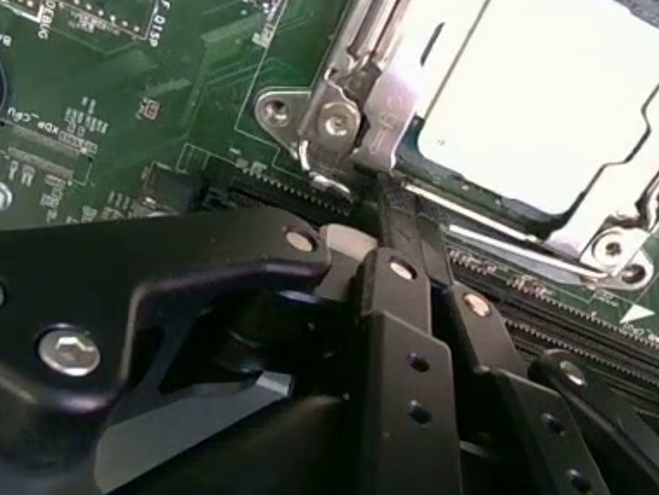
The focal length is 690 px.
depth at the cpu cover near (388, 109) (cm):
14.1
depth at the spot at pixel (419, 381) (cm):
8.8
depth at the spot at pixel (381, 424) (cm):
7.6
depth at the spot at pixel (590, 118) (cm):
14.0
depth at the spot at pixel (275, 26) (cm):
14.2
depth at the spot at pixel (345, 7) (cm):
13.9
